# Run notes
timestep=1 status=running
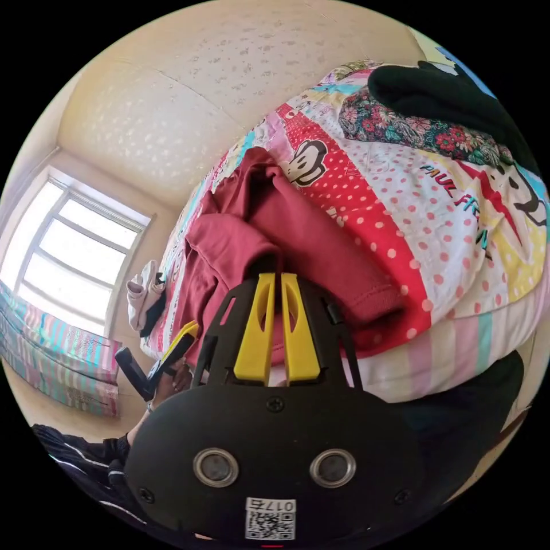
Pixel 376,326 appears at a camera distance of 0.113 m.
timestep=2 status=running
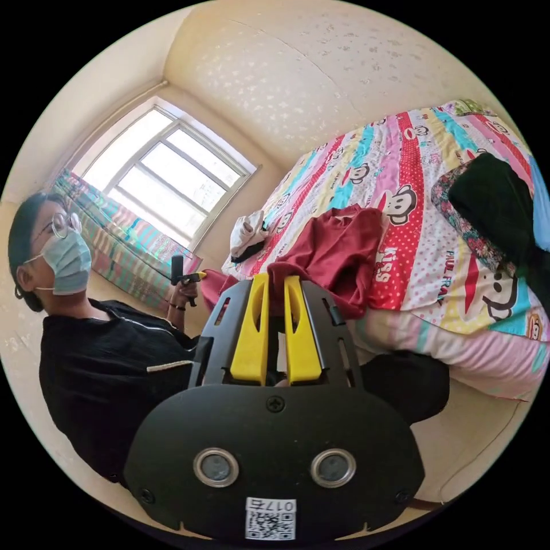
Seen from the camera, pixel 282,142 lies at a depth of 1.635 m.
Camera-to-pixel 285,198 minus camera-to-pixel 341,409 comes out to 1.232 m.
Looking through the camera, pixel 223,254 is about 1.813 m away.
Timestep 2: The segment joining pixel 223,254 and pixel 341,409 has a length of 1.915 m.
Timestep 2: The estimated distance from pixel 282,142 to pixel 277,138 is 0.082 m.
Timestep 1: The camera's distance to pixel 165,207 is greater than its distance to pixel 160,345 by 1.208 m.
